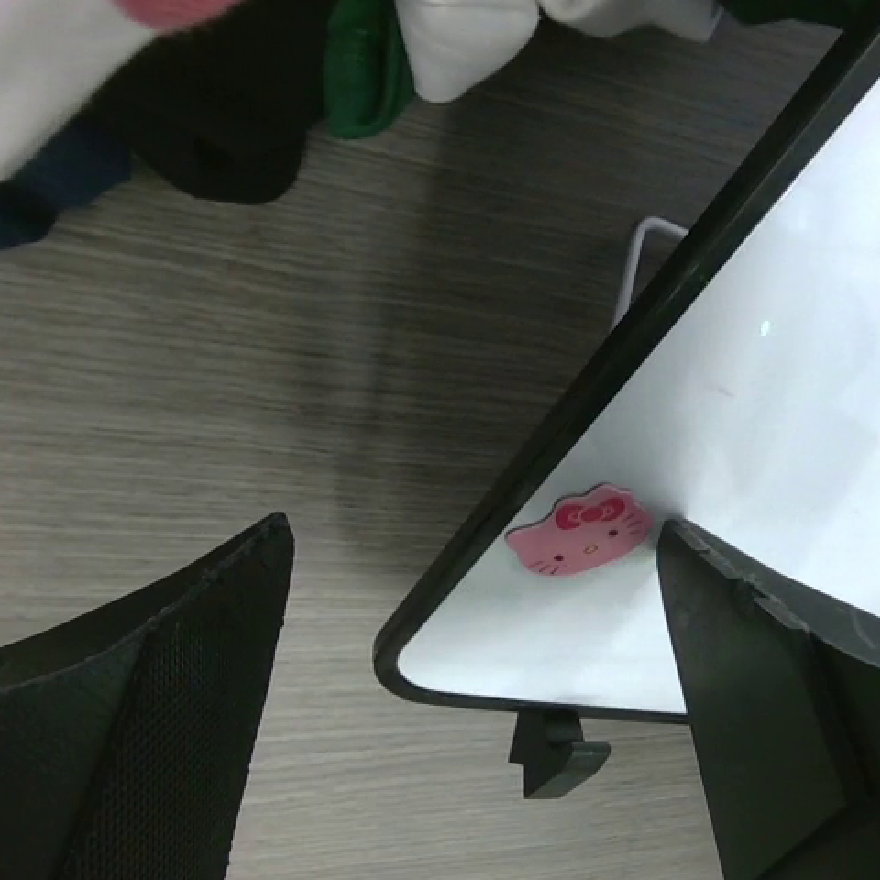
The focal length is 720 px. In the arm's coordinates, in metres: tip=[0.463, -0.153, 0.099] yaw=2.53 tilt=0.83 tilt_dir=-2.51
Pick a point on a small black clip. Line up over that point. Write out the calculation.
Small black clip: pixel (550, 747)
Going straight down, the gripper lands at: (480, 531)
Offset right in the image ≈ 0.028 m
Offset up in the image ≈ -0.067 m
Image right, in the arm's axes = (cos(yaw), sin(yaw)) = (cos(2.53), sin(2.53)) = (-0.819, 0.574)
Image up, in the arm's axes = (-sin(yaw), cos(yaw)) = (-0.574, -0.819)
Move = offset right * image right + offset up * image up = 0.028 * (-0.819, 0.574) + (-0.067) * (-0.574, -0.819) = (0.016, 0.071) m
Target = tip + move = (0.463, -0.153) + (0.016, 0.071) = (0.479, -0.082) m
Distance to move = sqrt(0.016^2 + 0.071^2) = 0.073 m
Lined up already (within 0.02 m)? 0.073 >= 0.02, so no
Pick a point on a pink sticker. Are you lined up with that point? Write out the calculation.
Pink sticker: pixel (591, 530)
Going straight down, the gripper lands at: (480, 531)
Offset right in the image ≈ 0.021 m
Offset up in the image ≈ 0.000 m
Image right, in the arm's axes = (cos(yaw), sin(yaw)) = (cos(2.53), sin(2.53)) = (-0.819, 0.574)
Image up, in the arm's axes = (-sin(yaw), cos(yaw)) = (-0.574, -0.819)
Move = offset right * image right + offset up * image up = 0.021 * (-0.819, 0.574) + 0.000 * (-0.574, -0.819) = (-0.017, 0.012) m
Target = tip + move = (0.463, -0.153) + (-0.017, 0.012) = (0.446, -0.141) m
Distance to move = sqrt((-0.017)^2 + 0.012^2) = 0.021 m
Lined up (within 0.02 m)? 0.021 >= 0.02, so no
